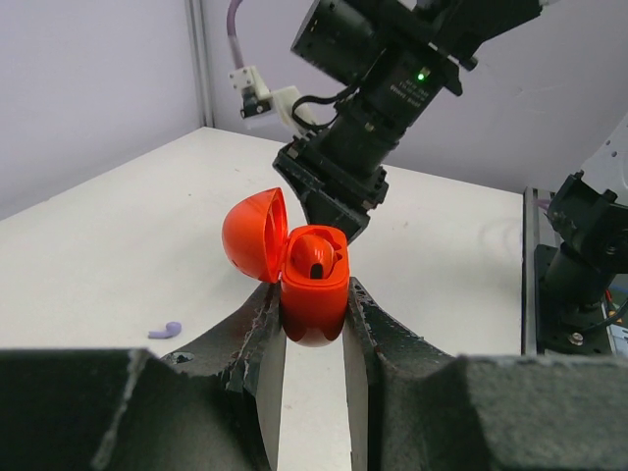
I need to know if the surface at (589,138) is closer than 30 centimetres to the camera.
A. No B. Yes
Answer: A
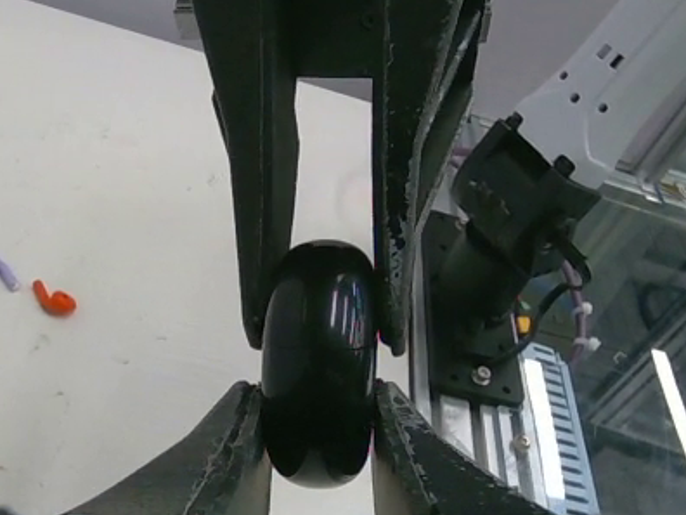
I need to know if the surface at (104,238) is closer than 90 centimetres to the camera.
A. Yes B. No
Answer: A
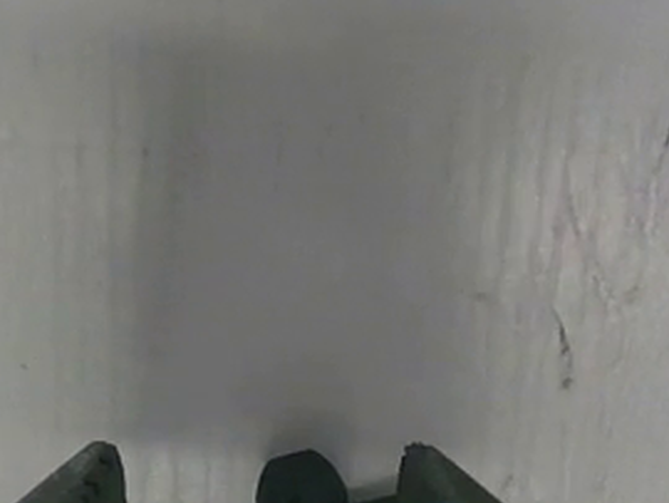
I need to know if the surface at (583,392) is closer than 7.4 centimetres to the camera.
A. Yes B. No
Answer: B
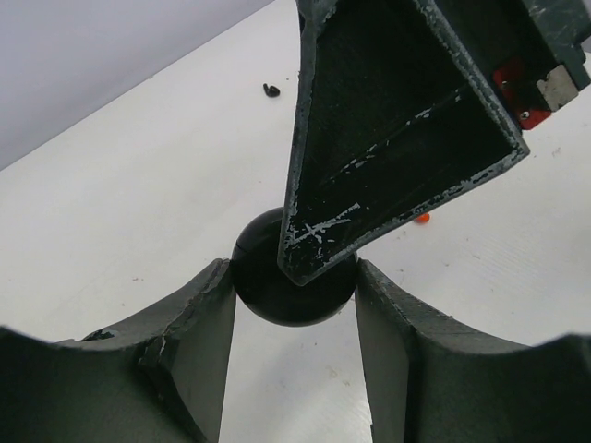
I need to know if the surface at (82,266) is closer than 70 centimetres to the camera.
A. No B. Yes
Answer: B
